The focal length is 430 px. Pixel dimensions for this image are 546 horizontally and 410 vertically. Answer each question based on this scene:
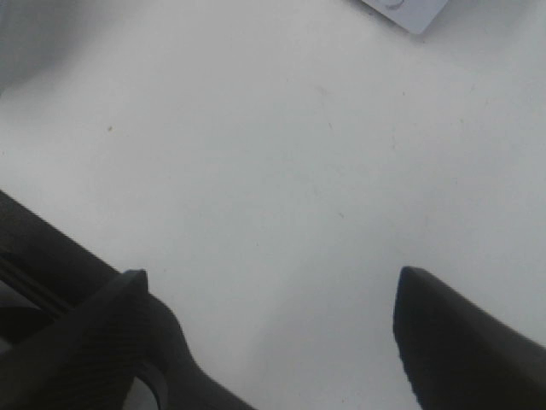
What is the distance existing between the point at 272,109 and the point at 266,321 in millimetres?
178

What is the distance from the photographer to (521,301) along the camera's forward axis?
358 millimetres

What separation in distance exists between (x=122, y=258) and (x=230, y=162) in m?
0.115

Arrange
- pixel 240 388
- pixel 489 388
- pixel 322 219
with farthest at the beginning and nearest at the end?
pixel 322 219 → pixel 240 388 → pixel 489 388

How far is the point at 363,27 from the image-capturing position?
40.3 centimetres

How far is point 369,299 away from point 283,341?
0.252 ft

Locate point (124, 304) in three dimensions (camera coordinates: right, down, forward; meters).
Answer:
(-0.034, 0.027, 0.099)

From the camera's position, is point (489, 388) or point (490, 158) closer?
point (489, 388)

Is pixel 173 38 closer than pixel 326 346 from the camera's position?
No

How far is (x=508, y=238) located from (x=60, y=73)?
16.05 inches

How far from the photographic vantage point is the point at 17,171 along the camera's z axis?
1.127ft

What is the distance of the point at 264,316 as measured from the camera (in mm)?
336

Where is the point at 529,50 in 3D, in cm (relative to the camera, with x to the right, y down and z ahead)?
(24.7, -13.2, 41.5)

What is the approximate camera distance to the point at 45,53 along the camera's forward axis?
36.8cm

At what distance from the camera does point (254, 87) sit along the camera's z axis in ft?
1.244

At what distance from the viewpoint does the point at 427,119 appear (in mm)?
388

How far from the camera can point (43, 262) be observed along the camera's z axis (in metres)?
0.331

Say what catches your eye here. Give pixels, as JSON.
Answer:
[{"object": "oven", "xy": [401, 11]}]
